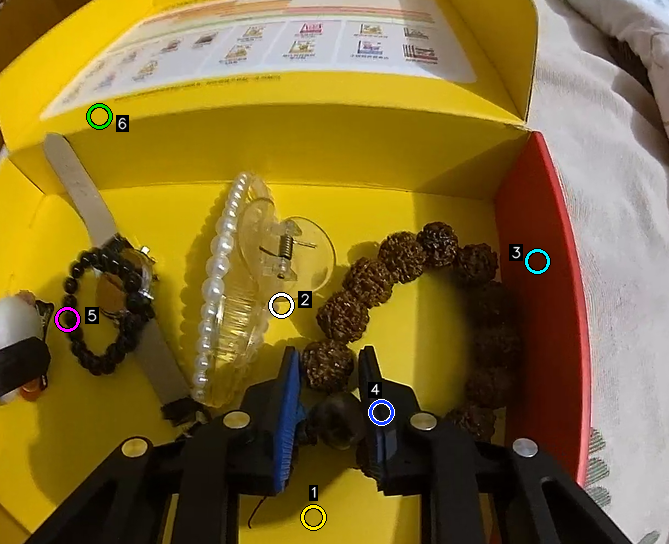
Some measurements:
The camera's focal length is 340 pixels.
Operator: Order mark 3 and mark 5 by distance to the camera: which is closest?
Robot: Weighing mark 3 against mark 5 for camera distance, the nearer is mark 3.
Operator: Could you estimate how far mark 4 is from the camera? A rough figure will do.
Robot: In this image, the depth of mark 4 is roughly 8 centimeters.
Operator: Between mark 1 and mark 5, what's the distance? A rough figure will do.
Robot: The segment joining mark 1 and mark 5 has a length of 16 centimeters.
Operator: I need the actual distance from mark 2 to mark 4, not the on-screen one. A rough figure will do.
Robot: A straight line from mark 2 to mark 4 would be 8 centimeters long.
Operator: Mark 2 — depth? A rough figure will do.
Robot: From where the picture was taken, mark 2 is about 14 centimeters away.
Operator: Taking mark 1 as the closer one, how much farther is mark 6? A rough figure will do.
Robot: The offset in depth of mark 6 relative to mark 1 is 3 centimeters.
